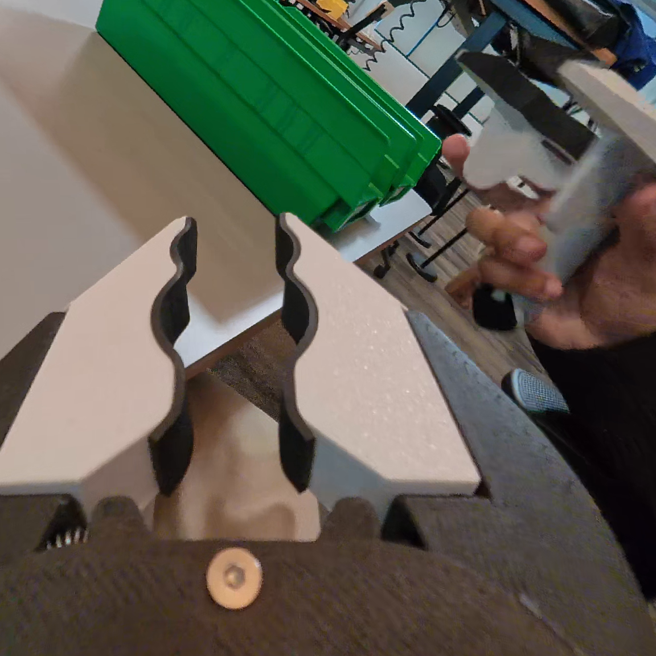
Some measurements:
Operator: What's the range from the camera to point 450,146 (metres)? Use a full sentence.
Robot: The depth of point 450,146 is 0.294 m.
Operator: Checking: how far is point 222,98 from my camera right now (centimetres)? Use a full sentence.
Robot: Measured from the camera, point 222,98 is 33.2 cm away.
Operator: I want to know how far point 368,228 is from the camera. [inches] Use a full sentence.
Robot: From where the picture was taken, point 368,228 is about 19.7 in away.
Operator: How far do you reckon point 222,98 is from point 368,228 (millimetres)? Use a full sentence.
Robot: The Euclidean distance from point 222,98 to point 368,228 measures 220 mm.
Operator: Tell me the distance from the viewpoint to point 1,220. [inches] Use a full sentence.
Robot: From where the picture was taken, point 1,220 is about 6.7 in away.
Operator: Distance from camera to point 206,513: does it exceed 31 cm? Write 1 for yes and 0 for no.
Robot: 0
